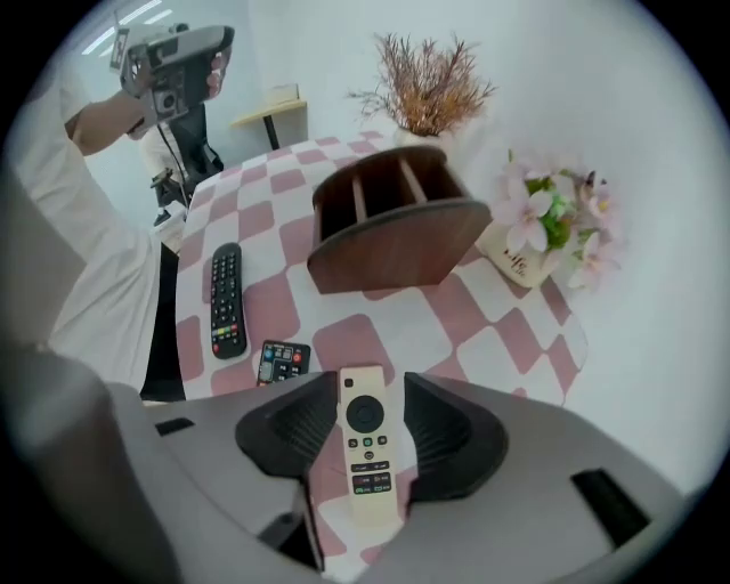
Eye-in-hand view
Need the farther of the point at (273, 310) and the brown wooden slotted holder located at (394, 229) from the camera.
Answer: point at (273, 310)
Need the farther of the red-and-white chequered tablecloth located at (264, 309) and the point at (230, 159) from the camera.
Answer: point at (230, 159)
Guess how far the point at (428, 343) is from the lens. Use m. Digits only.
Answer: 0.188
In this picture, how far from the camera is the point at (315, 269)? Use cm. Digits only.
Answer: 15.7
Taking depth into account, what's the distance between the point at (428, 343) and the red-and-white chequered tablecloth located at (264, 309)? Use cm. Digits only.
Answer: 20.1
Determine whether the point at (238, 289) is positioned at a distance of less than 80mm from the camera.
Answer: No
